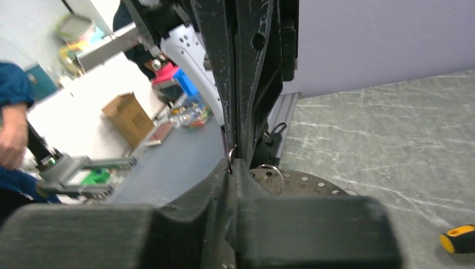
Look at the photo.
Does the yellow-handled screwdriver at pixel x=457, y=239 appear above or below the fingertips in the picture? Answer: below
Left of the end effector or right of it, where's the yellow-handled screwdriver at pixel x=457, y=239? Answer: right
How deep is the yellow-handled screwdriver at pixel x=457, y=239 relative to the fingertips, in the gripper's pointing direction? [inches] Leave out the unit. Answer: 0.3
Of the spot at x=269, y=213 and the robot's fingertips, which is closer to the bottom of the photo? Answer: the spot at x=269, y=213
